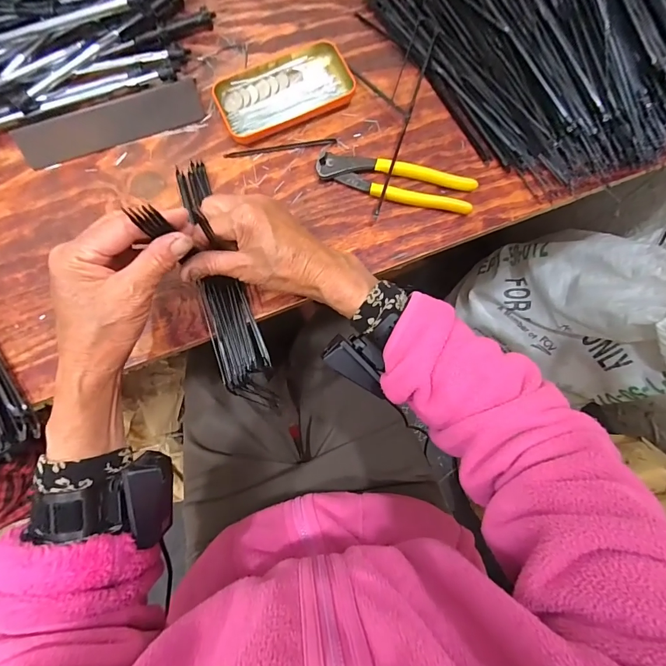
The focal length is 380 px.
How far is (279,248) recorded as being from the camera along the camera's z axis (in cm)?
31.2

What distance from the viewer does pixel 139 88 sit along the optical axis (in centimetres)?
42.8

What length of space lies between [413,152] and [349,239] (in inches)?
4.92

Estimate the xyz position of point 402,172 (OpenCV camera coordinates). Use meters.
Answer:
(0.074, -0.171, 0.410)

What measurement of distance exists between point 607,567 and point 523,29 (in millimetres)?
497

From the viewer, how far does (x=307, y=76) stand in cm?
43.5

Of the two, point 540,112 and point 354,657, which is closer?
point 354,657

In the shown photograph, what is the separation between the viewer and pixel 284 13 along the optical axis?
0.463 m

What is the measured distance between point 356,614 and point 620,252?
673 millimetres

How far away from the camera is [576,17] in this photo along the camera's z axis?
39.3cm

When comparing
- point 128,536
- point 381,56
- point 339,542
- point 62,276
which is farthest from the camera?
point 381,56

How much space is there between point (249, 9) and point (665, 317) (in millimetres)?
652

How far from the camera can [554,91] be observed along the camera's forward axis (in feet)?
1.345

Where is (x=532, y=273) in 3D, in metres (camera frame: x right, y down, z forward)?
(0.404, -0.120, 0.775)

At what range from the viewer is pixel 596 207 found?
89.6cm

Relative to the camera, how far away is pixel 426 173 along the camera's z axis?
0.410m

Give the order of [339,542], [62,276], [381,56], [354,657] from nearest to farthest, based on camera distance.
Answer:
1. [354,657]
2. [62,276]
3. [339,542]
4. [381,56]

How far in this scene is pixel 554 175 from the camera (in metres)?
0.412

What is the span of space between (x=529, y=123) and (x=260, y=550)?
53.7 cm

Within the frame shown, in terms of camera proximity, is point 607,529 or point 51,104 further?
point 51,104

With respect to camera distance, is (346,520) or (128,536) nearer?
(128,536)

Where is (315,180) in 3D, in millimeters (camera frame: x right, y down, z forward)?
(-19, -165, 416)

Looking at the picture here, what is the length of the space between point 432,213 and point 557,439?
255 mm
